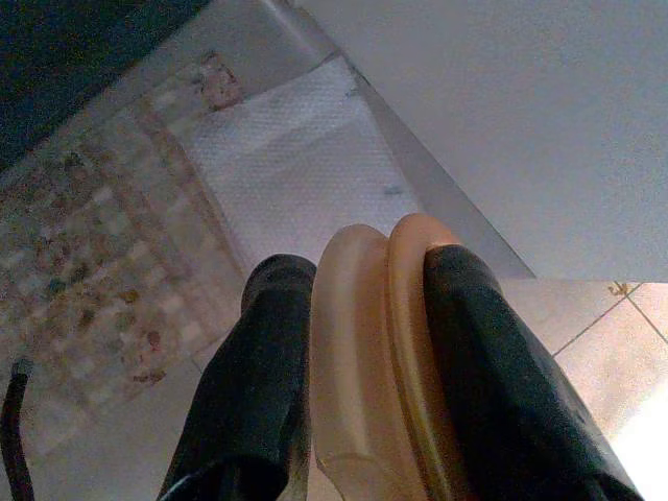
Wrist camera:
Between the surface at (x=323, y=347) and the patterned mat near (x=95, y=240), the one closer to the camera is the surface at (x=323, y=347).
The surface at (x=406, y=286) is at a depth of 7.7 centimetres.
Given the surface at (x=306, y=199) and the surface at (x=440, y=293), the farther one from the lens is the surface at (x=306, y=199).
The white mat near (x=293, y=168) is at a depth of 65.8 centimetres.
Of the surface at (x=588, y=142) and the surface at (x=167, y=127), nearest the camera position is the surface at (x=588, y=142).
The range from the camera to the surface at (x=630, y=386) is 64.0 centimetres.
